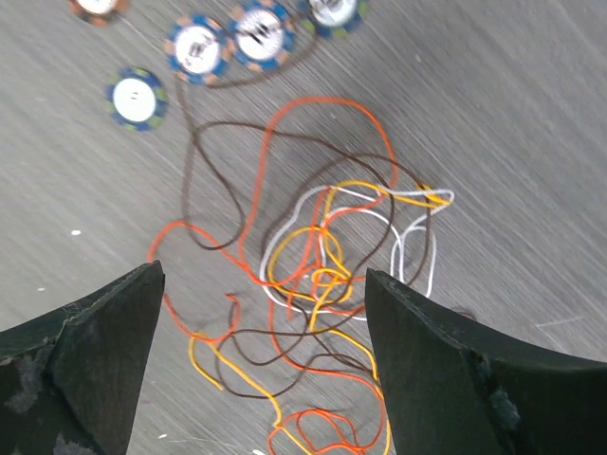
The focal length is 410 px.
<question>So how far away from us is point (134,322) in this picture?</question>
<answer>11.7 centimetres</answer>
<question>So how far away from us is point (73,160) in this picture?</question>
<answer>27.6 centimetres</answer>
<question>So how far away from us is point (354,121) in this picture?</question>
<answer>25.5 centimetres</answer>
<question>So how far away from us is point (14,297) in this picture?</question>
<answer>31.3 centimetres</answer>
<question>So how far away from us is point (313,112) in this picture?</question>
<answer>25.5 centimetres</answer>
